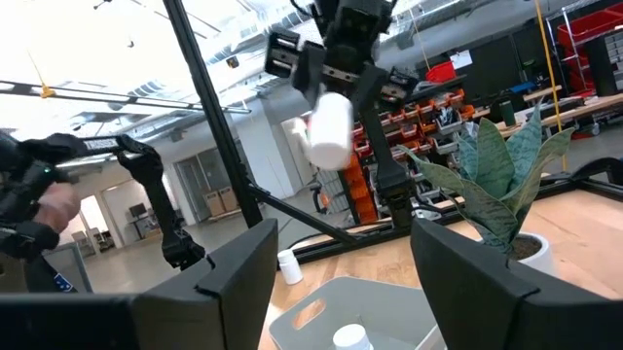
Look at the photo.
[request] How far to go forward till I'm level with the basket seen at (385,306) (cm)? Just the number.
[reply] 22.4
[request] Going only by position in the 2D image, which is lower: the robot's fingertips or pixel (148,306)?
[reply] pixel (148,306)
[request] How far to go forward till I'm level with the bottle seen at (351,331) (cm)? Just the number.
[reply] 16.3
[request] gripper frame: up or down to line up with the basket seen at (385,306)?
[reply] down
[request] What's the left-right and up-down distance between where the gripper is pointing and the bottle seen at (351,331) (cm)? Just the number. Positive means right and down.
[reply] [3.2, 22.2]
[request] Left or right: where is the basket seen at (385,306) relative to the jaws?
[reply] right
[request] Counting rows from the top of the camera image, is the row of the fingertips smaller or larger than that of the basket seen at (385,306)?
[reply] smaller
